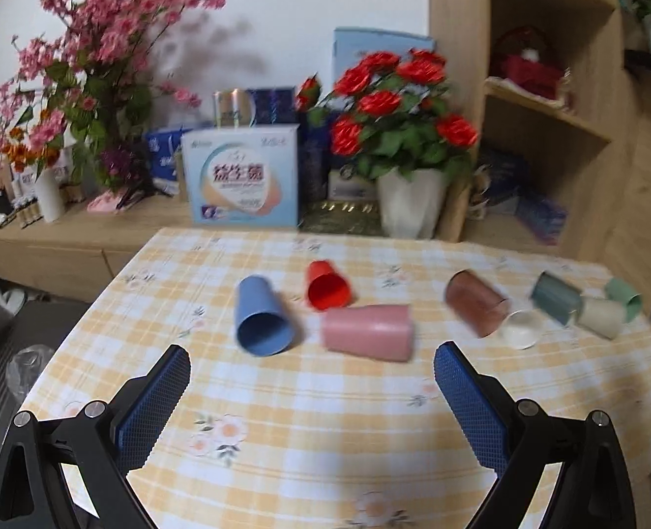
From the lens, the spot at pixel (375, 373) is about 35.7 cm away.
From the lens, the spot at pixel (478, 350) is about 38.6 cm away.
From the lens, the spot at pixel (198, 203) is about 70.0 cm away.
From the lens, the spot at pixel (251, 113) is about 68.0 cm away.
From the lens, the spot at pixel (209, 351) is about 37.1 cm away.
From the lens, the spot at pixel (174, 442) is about 25.6 cm away.
